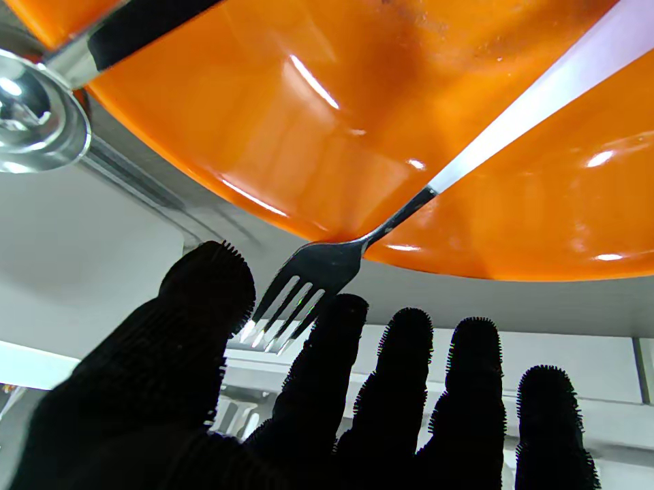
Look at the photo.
How far apart, point to point, are the fork near 314,273 and the spoon near 1,108? Report lengths in centimeters. Round it. Reply in plain English. Somewhere around 9 centimetres.
How far apart, point to point, are point 623,434 and point 571,364? Report lengths in centimeters. Round it. Reply in plain English. Somewhere around 6 centimetres.
How far apart, point to point, are point 645,319 and point 359,28? Report lengths in centimeters. Round it. Reply in plain English. Somewhere around 30 centimetres.
How far apart, point to point, are point 19,161 and point 43,126? Report lengths in centimeters. Round it. Reply in plain English. Somewhere around 1 centimetre.
Identify whichever of point 220,184 and the spoon near 1,108 lies farther from the camera. Reply in plain English. Point 220,184, by depth.
How far back from the lens is the fork near 314,273? Report lengths in centimeters. Round it. Reply in plain English. The depth is 14 centimetres.
Distance of point 359,28 from the lens? Report lengths in centimeters. Round it. Reply in plain English. Point 359,28 sits about 10 centimetres away.
Camera distance of point 623,434? Report lengths in centimeters. Round it. Reply in plain English. About 26 centimetres from the camera.
